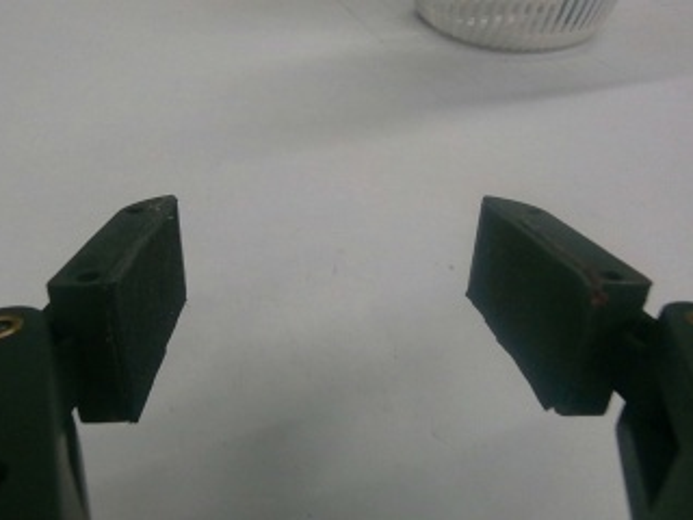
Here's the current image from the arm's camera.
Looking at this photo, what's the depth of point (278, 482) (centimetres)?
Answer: Approx. 11.6 centimetres
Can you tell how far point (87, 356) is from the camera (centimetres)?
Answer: Approx. 7.3 centimetres
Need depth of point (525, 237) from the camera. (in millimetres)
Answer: Approx. 95 millimetres
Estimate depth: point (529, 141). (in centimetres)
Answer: Approx. 23.3 centimetres
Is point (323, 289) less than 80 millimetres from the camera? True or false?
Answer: False
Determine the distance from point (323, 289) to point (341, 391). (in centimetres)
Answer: Approx. 3.7 centimetres
